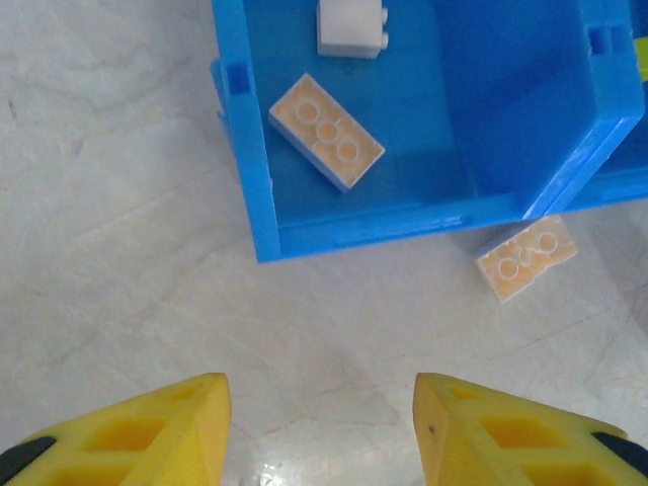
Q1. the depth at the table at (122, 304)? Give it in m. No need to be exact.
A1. About 0.24 m.

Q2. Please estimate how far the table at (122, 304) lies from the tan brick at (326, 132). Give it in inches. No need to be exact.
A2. About 6 in.

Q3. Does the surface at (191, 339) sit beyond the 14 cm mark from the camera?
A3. Yes.

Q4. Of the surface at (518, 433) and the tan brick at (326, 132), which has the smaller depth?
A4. The surface at (518, 433).

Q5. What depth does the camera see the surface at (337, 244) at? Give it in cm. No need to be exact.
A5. About 20 cm.

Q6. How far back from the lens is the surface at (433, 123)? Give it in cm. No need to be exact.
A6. About 26 cm.

